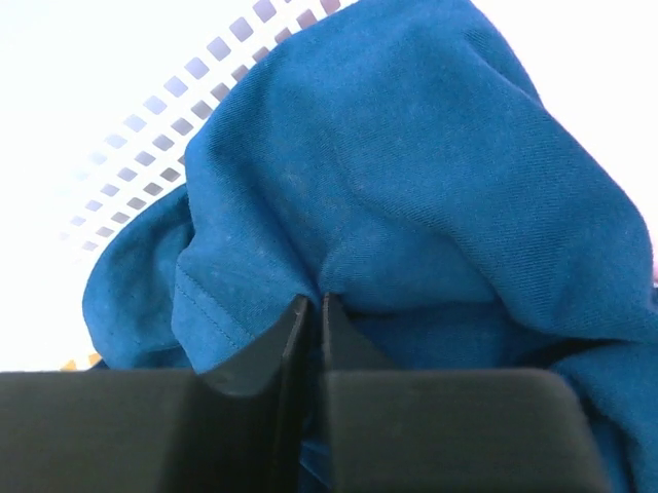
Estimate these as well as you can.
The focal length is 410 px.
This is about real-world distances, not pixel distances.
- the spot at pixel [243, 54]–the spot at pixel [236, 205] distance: 5.4 centimetres
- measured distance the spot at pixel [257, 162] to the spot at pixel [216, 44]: 4.1 centimetres
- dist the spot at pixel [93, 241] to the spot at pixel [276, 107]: 10.3 centimetres
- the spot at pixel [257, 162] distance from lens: 14.1 centimetres
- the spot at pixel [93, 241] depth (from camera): 17.3 centimetres
